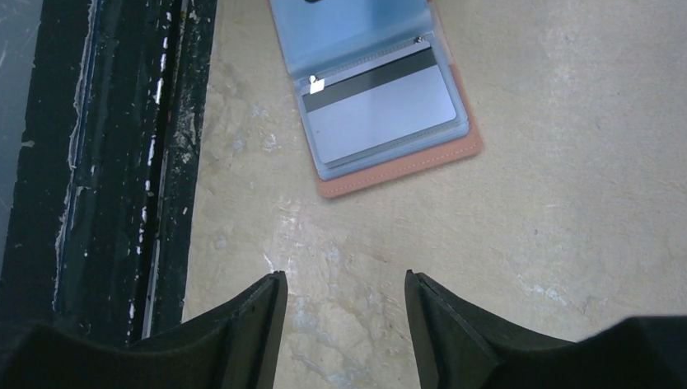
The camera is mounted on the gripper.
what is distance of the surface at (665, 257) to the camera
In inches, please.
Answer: 7.7 inches
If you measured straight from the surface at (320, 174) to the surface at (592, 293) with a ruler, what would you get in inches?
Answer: 6.9 inches
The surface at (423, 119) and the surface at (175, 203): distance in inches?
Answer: 7.2 inches
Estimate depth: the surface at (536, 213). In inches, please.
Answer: 8.2 inches
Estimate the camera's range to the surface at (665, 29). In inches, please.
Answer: 8.0 inches
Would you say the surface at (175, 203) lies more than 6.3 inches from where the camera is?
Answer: yes
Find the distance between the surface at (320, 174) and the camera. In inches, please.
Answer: 8.8 inches
